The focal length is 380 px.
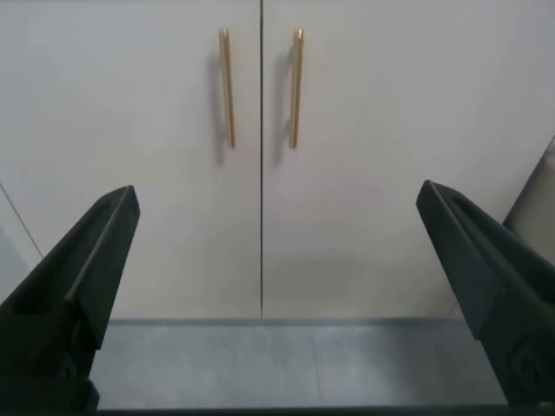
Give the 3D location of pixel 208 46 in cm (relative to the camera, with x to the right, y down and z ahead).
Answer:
(-7.7, -18.0, 41.8)

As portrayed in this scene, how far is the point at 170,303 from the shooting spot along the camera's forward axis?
0.737 m

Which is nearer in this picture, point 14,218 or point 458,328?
point 14,218

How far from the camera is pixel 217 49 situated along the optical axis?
42.1 cm

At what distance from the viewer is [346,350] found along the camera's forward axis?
823 mm

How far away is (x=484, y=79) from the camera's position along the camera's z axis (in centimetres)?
46.1

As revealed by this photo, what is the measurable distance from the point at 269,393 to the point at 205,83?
0.608 metres

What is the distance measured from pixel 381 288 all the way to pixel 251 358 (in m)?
0.311

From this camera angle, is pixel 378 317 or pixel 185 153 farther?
pixel 378 317

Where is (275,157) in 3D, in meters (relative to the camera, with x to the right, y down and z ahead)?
(-0.003, -0.069, 0.522)

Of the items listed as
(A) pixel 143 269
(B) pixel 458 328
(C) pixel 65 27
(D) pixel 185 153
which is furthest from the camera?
(B) pixel 458 328

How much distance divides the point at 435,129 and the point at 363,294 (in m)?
0.350

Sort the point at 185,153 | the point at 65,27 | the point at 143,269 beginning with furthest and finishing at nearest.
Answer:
the point at 143,269
the point at 185,153
the point at 65,27

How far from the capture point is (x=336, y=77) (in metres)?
0.452

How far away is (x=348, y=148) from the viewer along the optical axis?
1.697 feet

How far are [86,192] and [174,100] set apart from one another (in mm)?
216

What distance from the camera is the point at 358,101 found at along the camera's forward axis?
18.64 inches

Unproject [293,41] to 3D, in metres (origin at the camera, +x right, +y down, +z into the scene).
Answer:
(0.017, -0.183, 0.420)

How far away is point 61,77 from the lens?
43.4 centimetres

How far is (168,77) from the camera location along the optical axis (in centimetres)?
44.1

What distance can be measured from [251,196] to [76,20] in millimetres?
306

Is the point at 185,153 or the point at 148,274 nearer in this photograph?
the point at 185,153

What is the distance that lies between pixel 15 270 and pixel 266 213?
439 mm
